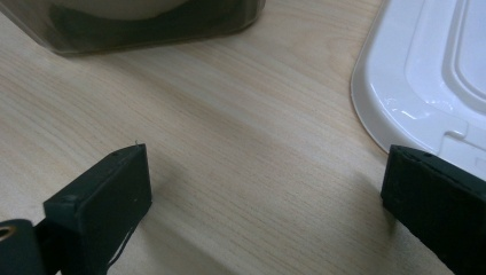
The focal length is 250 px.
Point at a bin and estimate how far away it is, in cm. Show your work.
Location: (142, 29)
Edges: (20, 28), (245, 28)
Size in pixels = 245 - 20 = 225 px
Physical size ≈ 10.5 cm
Depth = focal length * physical size / size in pixels = 250 * 10.5 / 225 = 11.7 cm
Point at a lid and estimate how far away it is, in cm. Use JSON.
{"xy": [413, 73], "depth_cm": 11.3}
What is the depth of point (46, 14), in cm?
10.4
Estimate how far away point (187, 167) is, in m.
0.103
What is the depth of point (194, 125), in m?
0.112
